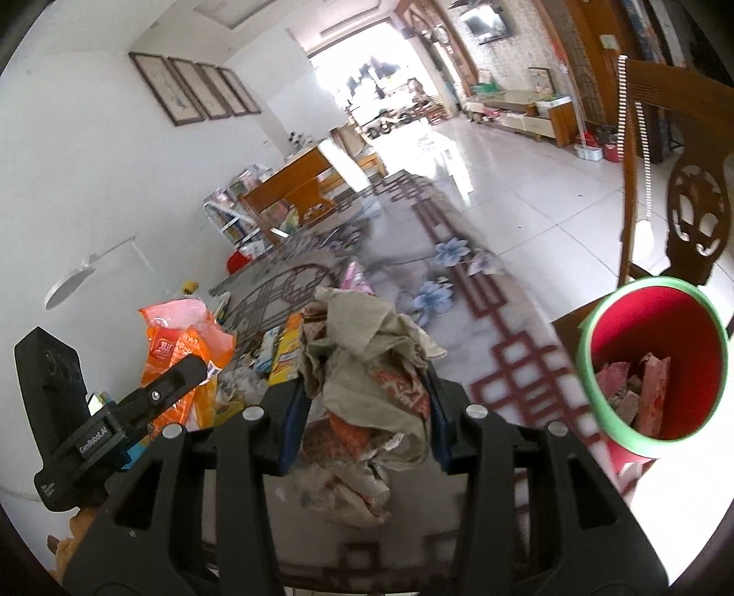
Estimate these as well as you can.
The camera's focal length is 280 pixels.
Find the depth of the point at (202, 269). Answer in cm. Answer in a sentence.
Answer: The depth of the point at (202, 269) is 107.4 centimetres.
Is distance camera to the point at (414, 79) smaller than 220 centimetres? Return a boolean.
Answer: false
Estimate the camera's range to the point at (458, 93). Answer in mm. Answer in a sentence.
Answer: The estimated depth of the point at (458, 93) from the camera is 3635 millimetres.
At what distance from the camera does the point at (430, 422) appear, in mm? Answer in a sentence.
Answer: The point at (430, 422) sits 84 millimetres from the camera.
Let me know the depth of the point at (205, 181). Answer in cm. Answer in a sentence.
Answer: The point at (205, 181) sits 131.0 centimetres from the camera.
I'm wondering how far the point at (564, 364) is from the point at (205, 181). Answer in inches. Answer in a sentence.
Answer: The direct distance between the point at (205, 181) and the point at (564, 364) works out to 66.0 inches.
